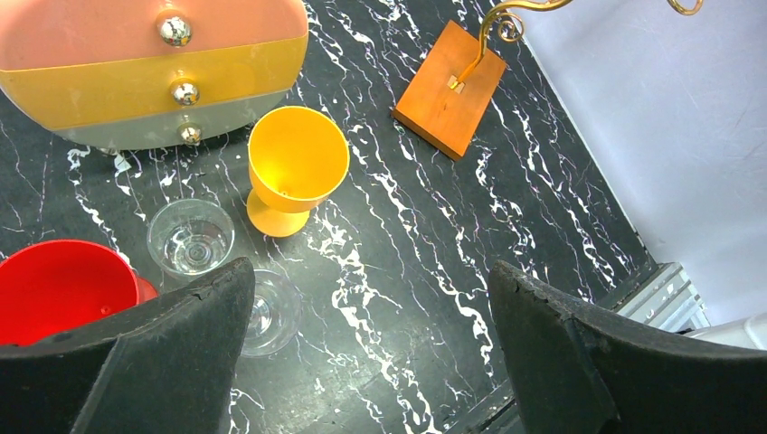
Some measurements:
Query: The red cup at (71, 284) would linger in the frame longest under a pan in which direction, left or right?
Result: left
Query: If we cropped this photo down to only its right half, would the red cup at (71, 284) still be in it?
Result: no
